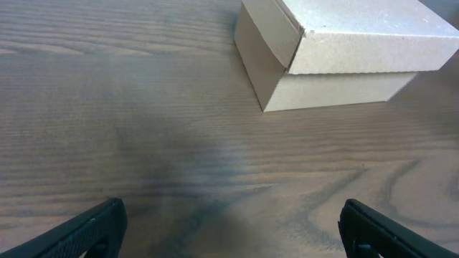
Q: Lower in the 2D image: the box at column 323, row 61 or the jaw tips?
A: the jaw tips
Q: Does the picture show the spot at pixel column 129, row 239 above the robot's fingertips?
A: no
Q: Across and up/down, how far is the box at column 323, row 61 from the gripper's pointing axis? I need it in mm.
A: 81 millimetres right, 37 millimetres up
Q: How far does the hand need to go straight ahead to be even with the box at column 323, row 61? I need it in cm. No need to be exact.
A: about 14 centimetres
